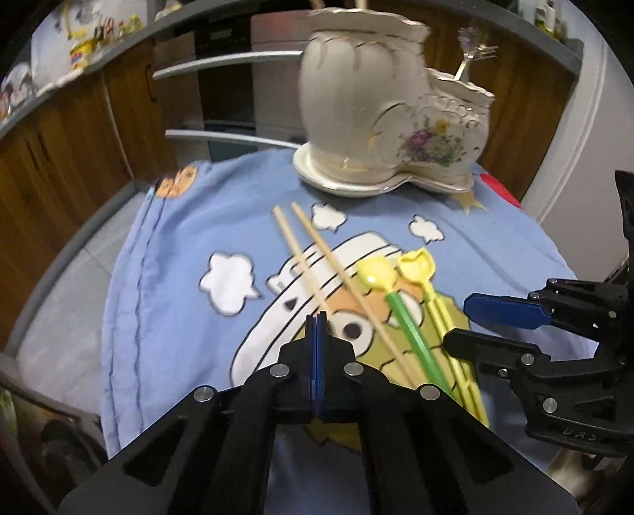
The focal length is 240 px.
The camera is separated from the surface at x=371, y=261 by 16 cm.
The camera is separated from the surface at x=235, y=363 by 11 cm.
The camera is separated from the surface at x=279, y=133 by 52 cm.
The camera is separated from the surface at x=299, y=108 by 45 cm.
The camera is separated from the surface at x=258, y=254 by 16 cm.
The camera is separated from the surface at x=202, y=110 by 54 cm.
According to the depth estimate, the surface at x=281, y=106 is 46 cm from the camera.
